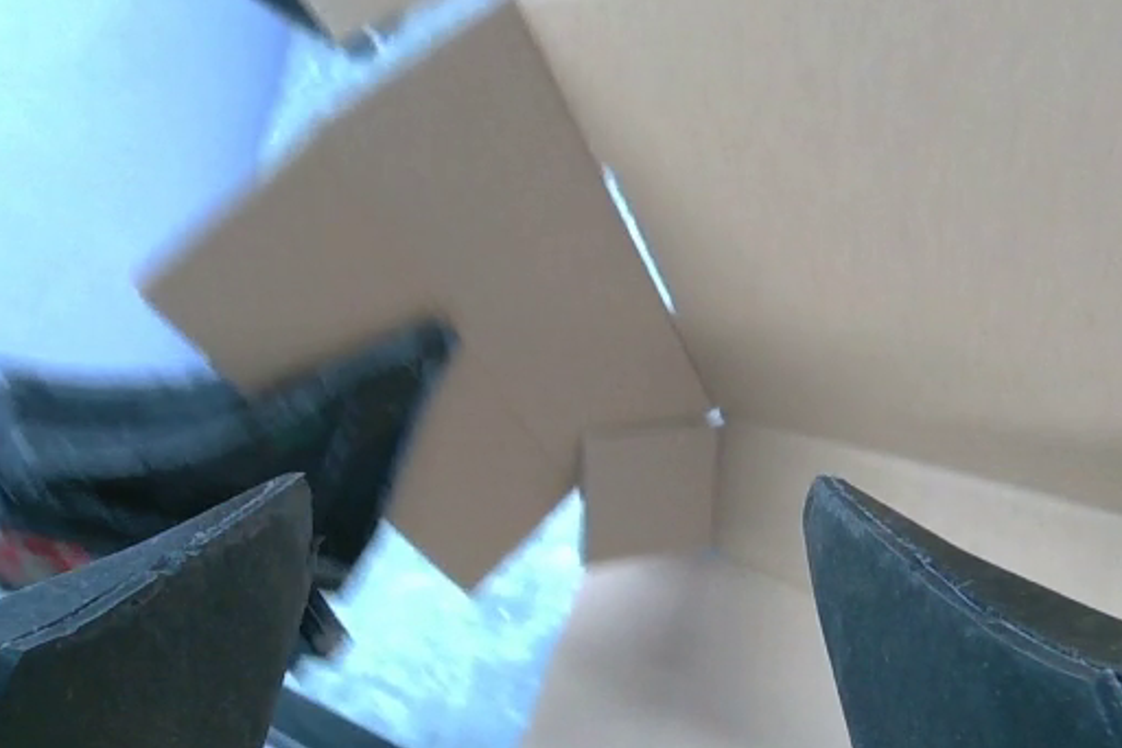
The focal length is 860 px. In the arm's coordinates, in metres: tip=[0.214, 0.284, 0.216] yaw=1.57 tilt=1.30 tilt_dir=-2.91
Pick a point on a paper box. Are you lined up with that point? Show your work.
Paper box: pixel (932, 130)
Where the gripper would land if lowered vertically: (950, 599)
Offset right in the picture ≈ 0.055 m, after correcting for the viewing angle (in raw pixels, the point is left of the landing spot)
Offset up in the picture ≈ 0.084 m
Picture right, in the arm's axes = (cos(yaw), sin(yaw)) = (cos(1.57), sin(1.57)) = (0.001, 1.000)
Picture up, in the arm's axes = (-sin(yaw), cos(yaw)) = (-1.000, 0.001)
Move = offset right · picture right + offset up · picture up = 0.055 · (0.001, 1.000) + 0.084 · (-1.000, 0.001) = (-0.084, 0.055) m
Target = tip + move = (0.214, 0.284) + (-0.084, 0.055) = (0.130, 0.339) m
Distance to move = √((-0.084)² + 0.055²) = 0.100 m
Lined up (within 0.02 m)? 0.100 ≥ 0.02, so no
